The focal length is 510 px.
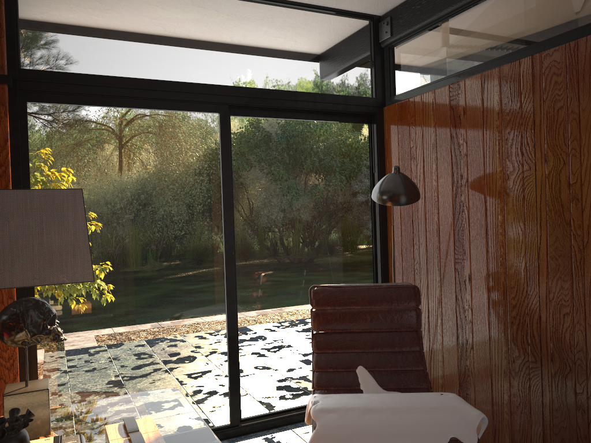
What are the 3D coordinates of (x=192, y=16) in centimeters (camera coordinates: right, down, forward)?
(-58, -115, 287)

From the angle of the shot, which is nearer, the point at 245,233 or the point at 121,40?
the point at 121,40

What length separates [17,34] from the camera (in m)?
2.49

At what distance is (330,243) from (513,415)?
1.41 m

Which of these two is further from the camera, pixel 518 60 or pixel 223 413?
pixel 223 413

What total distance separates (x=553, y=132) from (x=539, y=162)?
5.8 inches

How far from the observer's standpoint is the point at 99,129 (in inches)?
105

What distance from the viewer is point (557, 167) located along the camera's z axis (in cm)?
227

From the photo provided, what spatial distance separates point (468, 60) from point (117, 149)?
194 cm

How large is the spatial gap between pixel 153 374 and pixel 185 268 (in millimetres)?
591

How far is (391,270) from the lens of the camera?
340cm

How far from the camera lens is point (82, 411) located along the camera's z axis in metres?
1.71

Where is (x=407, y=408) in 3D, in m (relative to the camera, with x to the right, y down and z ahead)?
(0.41, 0.69, 1.89)

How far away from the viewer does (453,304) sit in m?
2.89

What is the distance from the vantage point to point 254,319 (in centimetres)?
307

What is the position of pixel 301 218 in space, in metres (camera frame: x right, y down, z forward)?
(0.04, -0.02, 3.21)

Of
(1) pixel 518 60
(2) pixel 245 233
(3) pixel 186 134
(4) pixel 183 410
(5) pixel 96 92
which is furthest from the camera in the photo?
(2) pixel 245 233

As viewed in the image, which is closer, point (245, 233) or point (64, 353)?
point (64, 353)

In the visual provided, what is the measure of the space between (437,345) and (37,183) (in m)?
2.36

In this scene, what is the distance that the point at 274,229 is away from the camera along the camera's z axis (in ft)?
10.3

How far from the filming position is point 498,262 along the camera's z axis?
258 cm

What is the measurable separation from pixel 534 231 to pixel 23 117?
98.8 inches

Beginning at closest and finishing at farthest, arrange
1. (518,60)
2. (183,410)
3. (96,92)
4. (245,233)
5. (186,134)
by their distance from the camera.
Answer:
(183,410) → (518,60) → (96,92) → (186,134) → (245,233)
